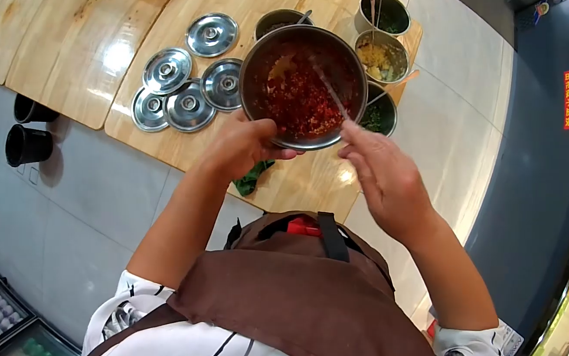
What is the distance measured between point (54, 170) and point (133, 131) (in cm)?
105.5

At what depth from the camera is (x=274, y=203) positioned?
720 mm

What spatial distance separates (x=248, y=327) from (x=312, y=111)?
317 mm

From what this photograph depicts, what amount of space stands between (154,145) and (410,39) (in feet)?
2.835

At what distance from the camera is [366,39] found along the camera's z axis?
649mm

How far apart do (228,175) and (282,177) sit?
16.18 inches

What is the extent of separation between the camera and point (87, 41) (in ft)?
2.257

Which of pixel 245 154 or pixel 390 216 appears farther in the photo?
pixel 245 154

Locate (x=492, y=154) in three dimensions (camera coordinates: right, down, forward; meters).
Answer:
(1.450, -0.214, 1.445)

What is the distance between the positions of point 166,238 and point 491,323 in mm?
422

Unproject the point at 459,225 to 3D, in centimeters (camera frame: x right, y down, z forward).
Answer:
(109.0, 25.5, 138.7)

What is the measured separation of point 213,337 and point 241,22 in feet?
2.655

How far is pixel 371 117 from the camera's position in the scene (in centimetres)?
70.2

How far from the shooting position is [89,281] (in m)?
1.008

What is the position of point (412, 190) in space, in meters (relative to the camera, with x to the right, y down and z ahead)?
(0.117, 0.009, 0.226)

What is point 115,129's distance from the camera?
2.297ft

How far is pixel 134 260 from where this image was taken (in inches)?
10.96

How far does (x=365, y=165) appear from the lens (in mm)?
246

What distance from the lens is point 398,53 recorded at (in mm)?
650
